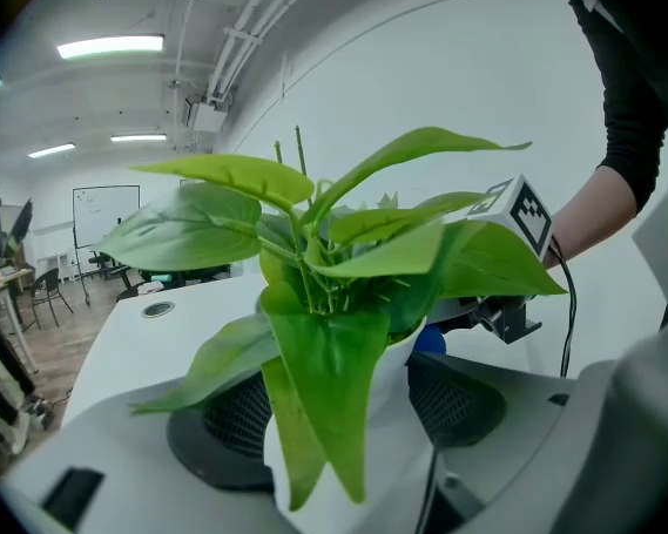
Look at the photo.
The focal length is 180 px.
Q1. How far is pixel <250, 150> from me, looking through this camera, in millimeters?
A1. About 1918 millimeters.

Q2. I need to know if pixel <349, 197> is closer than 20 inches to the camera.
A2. no

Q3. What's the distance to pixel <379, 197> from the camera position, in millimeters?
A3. Looks like 799 millimeters.

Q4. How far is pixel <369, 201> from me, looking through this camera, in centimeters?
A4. About 84.5 centimeters from the camera.

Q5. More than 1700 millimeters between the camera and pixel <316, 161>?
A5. no

